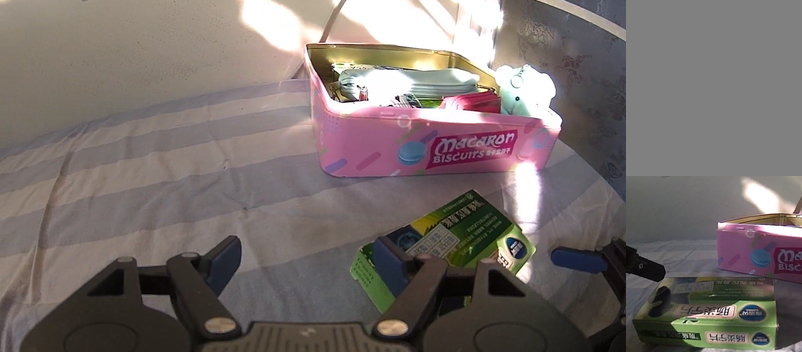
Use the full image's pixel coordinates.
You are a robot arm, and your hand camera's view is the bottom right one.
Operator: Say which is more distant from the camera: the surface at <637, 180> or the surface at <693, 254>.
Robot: surface at <637, 180>
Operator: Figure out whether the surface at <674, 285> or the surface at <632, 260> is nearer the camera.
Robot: surface at <632, 260>
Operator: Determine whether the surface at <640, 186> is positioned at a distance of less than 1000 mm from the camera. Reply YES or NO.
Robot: YES
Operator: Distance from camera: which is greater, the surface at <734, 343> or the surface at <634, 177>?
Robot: surface at <634, 177>
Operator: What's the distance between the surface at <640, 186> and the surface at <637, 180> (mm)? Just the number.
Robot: 25
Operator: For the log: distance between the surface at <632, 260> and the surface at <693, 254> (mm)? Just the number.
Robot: 264
